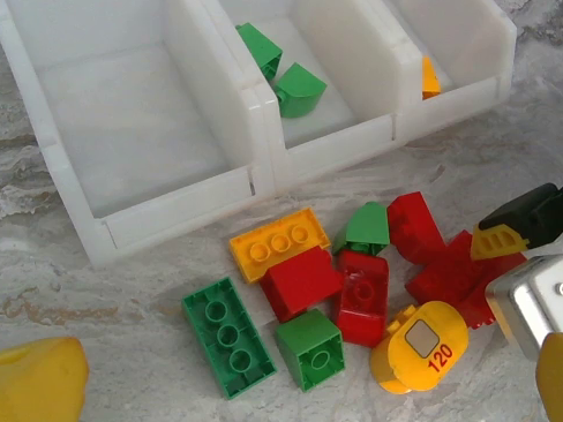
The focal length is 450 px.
Operator: For the sentence 'the square green brick at (312, 348) is ___ than the containers at (264, 135)', which word would give a correct statement, bigger or smaller?
1: bigger 2: smaller
Robot: 2
Operator: If a lid made to fit the square green brick at (312, 348) were put over the containers at (264, 135), would it be too small?
1: yes 2: no
Robot: 1
